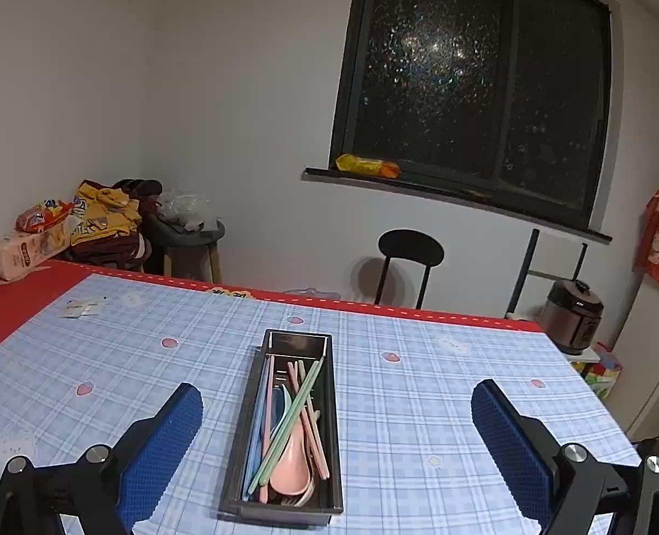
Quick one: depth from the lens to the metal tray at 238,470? 0.252 m, roughly.
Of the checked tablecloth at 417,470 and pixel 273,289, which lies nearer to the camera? Going with the checked tablecloth at 417,470.
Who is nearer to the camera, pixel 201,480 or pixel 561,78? It looks like pixel 201,480 is nearer.
